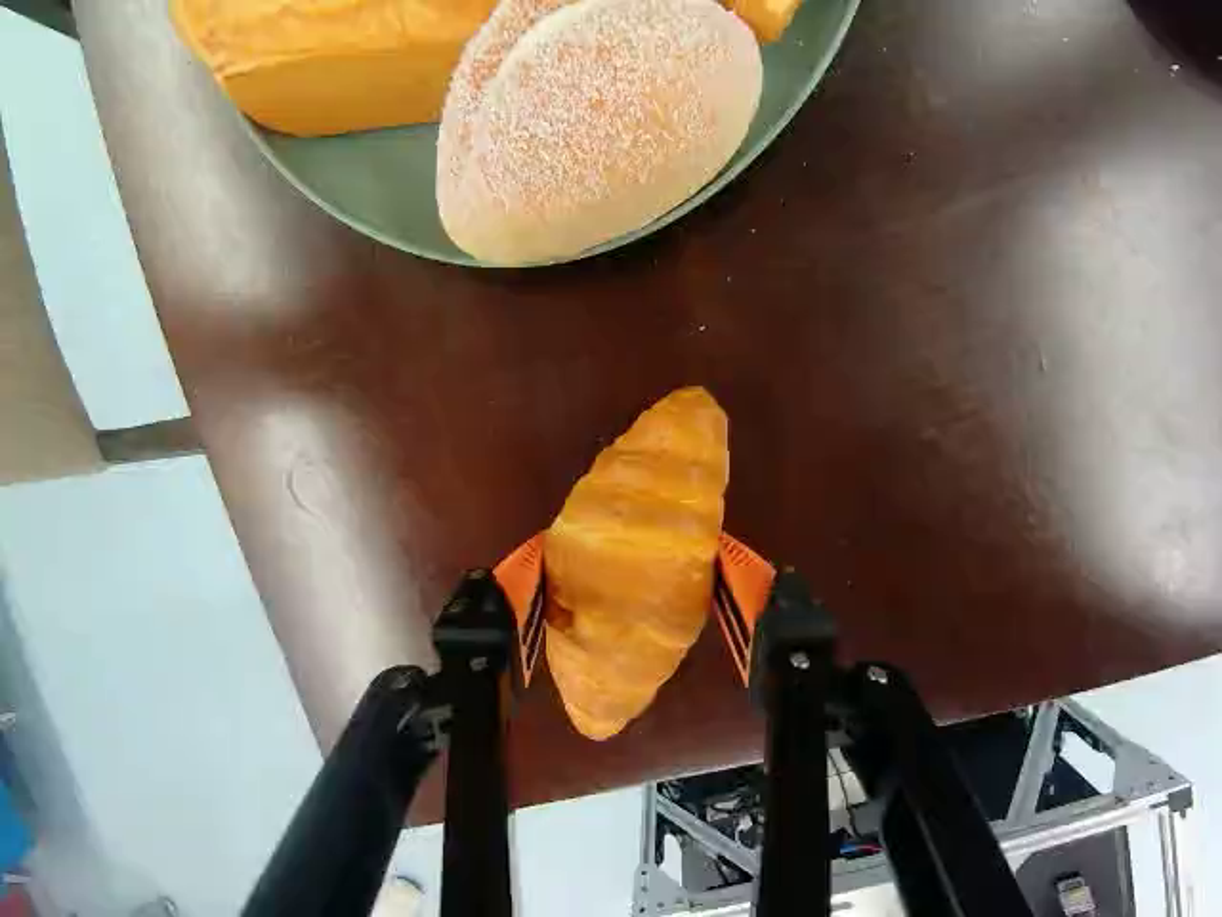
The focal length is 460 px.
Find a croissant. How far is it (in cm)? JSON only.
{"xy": [631, 545], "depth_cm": 15.1}
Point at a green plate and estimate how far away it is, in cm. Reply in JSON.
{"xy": [371, 180], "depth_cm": 17.7}
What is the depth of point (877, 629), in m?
0.191
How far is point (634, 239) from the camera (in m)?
0.164
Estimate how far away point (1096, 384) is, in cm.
17.1
